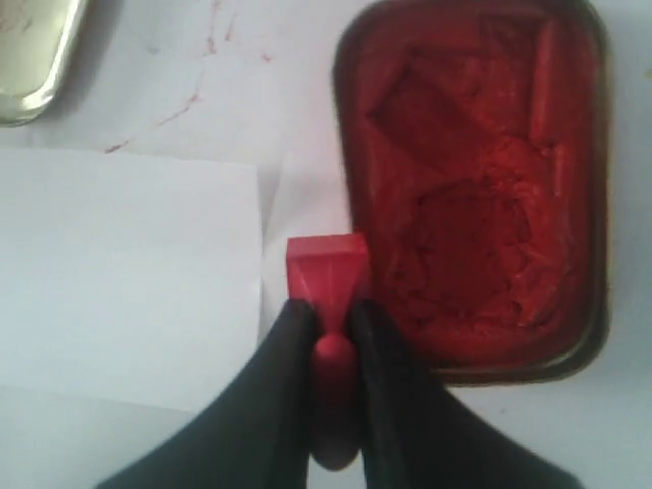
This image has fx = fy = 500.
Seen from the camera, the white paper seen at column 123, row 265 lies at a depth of 20 centimeters.
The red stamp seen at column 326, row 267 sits 11 centimeters from the camera.
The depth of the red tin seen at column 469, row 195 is 17 centimeters.
